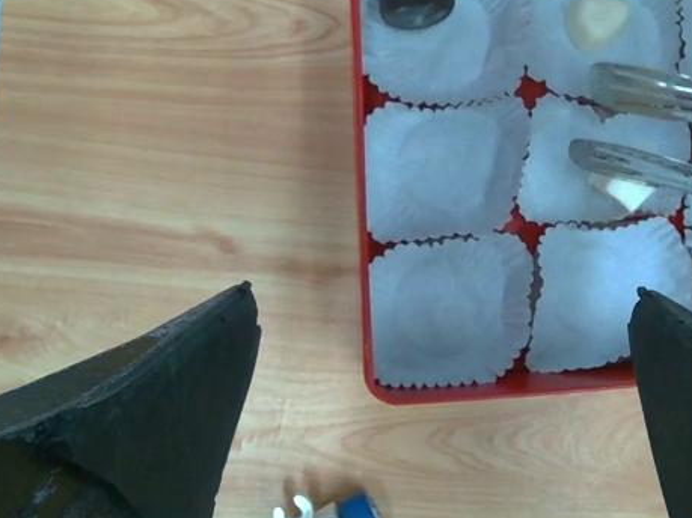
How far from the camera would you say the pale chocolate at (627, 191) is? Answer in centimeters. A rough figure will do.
The z-distance from the camera to the pale chocolate at (627, 191) is 30 centimeters.

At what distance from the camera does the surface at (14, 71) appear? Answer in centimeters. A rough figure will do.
The camera sees the surface at (14, 71) at a depth of 33 centimeters.

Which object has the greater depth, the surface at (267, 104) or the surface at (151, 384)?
Between the surface at (267, 104) and the surface at (151, 384), the greater distance from the camera belongs to the surface at (267, 104).

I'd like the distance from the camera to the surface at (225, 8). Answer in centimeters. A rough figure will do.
The surface at (225, 8) has a depth from the camera of 33 centimeters.

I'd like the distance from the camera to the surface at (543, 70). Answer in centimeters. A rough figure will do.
The distance from the camera to the surface at (543, 70) is 31 centimeters.

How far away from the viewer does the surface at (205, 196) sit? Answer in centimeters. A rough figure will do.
The estimated depth of the surface at (205, 196) from the camera is 33 centimeters.

